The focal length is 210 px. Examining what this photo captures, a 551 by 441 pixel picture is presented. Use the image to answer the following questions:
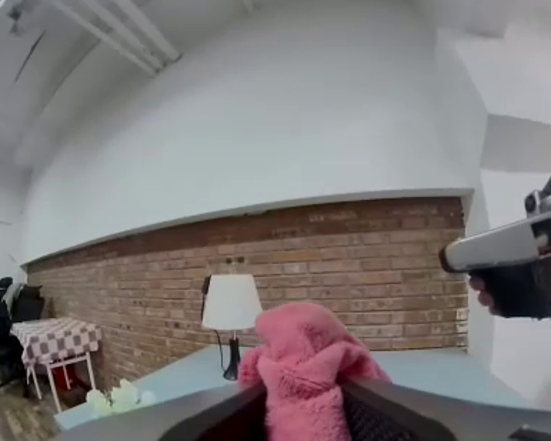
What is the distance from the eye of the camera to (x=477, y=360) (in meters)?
0.508

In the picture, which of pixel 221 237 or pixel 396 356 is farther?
pixel 221 237

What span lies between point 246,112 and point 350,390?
1.215 meters

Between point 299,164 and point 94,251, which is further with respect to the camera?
point 94,251

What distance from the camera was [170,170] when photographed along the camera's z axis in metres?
1.181

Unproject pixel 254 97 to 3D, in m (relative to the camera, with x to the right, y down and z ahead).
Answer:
(-0.110, -0.645, 1.102)

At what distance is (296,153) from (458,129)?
0.709 m

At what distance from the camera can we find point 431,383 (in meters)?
0.432

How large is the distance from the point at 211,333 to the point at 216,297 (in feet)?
1.719

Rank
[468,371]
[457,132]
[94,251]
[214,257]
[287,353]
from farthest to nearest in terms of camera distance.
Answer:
[94,251] → [214,257] → [457,132] → [468,371] → [287,353]

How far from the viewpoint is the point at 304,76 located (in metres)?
1.037

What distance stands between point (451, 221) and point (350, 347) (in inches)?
39.50

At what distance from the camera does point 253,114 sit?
1.073 m

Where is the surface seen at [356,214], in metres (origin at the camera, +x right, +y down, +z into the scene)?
(0.356, -0.034, 0.929)

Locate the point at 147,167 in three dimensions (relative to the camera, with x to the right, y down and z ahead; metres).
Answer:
(-0.784, -0.354, 1.266)

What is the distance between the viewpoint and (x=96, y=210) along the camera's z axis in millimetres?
1409

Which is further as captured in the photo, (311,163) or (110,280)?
(110,280)

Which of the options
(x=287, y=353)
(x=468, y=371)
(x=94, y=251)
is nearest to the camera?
(x=287, y=353)

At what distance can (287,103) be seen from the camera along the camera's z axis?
1.025m

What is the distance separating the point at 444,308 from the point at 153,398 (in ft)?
3.604

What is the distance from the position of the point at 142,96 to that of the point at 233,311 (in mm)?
1830

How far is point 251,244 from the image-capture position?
3.468 ft

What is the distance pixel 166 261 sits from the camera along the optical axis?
4.003ft
